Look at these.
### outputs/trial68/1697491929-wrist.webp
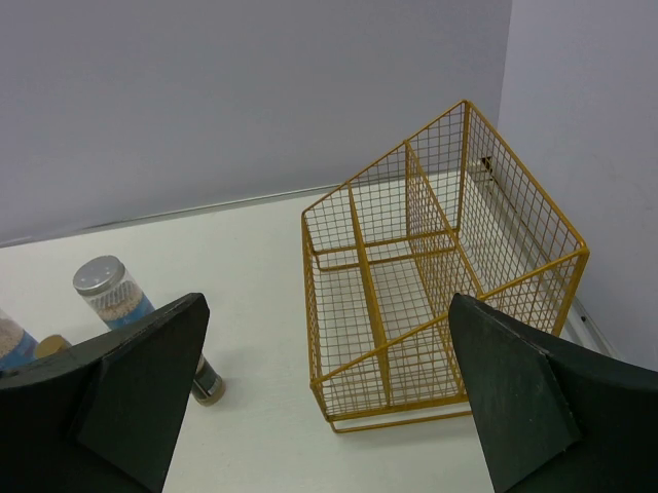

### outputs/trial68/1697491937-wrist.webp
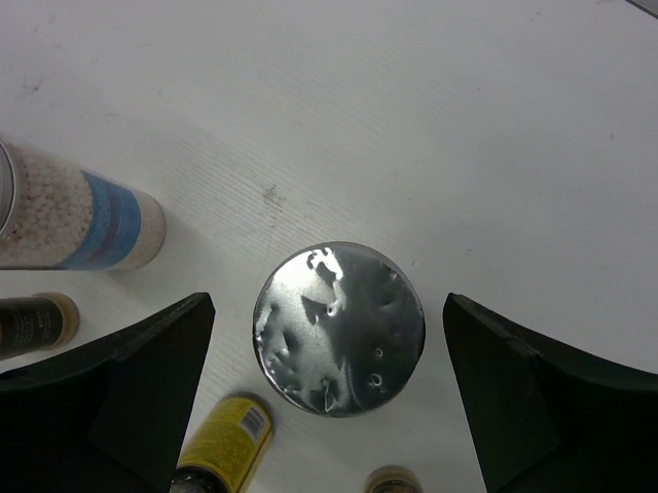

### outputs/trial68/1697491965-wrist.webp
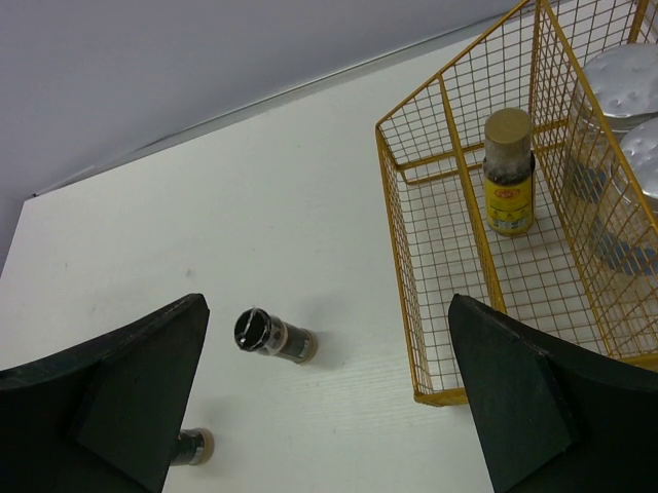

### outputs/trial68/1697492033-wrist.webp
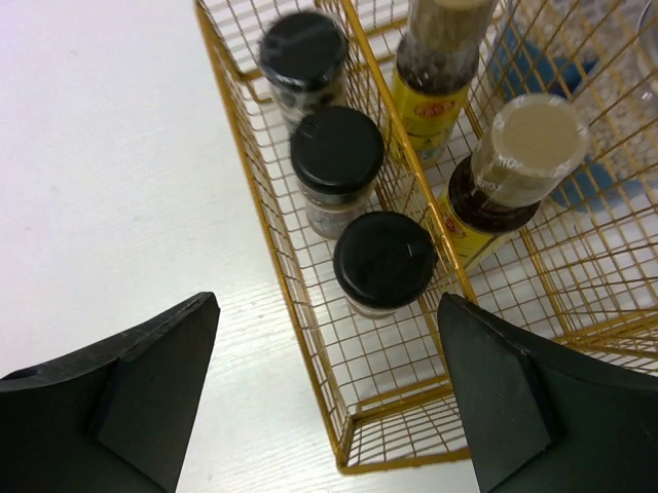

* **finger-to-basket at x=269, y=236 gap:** 6 centimeters.
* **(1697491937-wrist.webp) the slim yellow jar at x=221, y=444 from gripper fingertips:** 11 centimeters.
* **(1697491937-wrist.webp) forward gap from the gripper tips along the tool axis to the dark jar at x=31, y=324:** 4 centimeters.
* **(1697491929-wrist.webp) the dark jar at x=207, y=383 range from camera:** 47 centimeters.
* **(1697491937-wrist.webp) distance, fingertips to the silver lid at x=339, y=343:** 2 centimeters.
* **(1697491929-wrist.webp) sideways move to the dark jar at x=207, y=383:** Left: 14 centimeters.
